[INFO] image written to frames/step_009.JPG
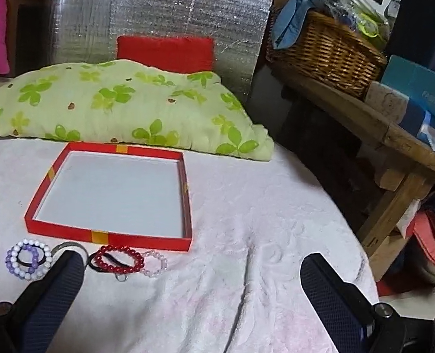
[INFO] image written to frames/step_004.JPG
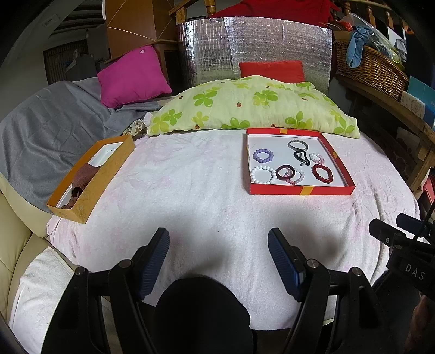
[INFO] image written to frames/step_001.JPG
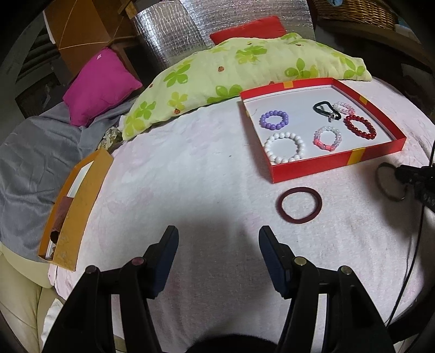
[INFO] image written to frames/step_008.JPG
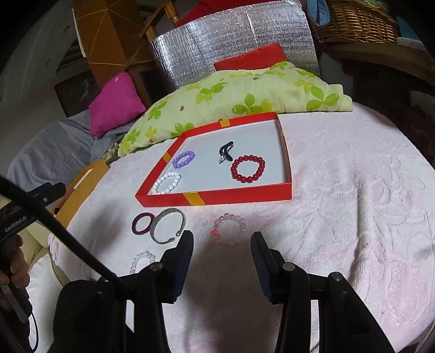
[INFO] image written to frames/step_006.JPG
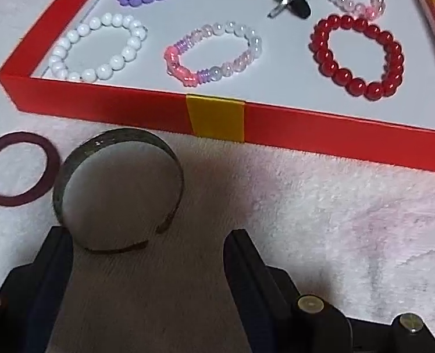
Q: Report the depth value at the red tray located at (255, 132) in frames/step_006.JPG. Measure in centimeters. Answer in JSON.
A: {"value_cm": 15.9}
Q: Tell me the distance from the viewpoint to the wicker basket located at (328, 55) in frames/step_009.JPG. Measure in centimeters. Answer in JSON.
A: {"value_cm": 71.5}
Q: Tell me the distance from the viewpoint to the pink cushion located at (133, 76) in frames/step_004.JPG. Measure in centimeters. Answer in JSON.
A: {"value_cm": 64.2}
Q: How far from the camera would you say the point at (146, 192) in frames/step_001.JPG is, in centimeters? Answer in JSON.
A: {"value_cm": 27.6}
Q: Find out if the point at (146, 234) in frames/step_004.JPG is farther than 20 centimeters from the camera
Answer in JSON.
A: {"value": true}
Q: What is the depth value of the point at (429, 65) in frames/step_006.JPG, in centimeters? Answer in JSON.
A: {"value_cm": 18.7}
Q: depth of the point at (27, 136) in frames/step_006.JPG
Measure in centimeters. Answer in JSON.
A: {"value_cm": 17.7}
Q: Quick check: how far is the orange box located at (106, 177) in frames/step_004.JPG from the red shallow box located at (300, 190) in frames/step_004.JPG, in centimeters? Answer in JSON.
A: {"value_cm": 52.2}
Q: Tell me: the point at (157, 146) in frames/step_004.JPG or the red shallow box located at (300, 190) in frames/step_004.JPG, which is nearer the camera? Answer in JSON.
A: {"value": "red shallow box located at (300, 190) in frames/step_004.JPG"}
